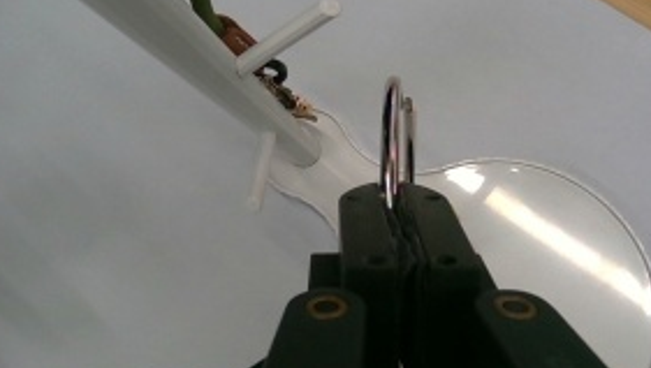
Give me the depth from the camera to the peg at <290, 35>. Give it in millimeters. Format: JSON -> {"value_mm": 171}
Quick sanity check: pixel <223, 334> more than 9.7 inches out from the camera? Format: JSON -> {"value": true}
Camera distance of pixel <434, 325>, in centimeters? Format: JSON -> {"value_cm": 8.0}
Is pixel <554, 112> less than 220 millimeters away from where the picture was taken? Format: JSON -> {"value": false}
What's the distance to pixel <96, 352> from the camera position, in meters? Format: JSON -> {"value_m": 0.340}
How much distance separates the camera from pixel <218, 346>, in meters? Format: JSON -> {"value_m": 0.320}
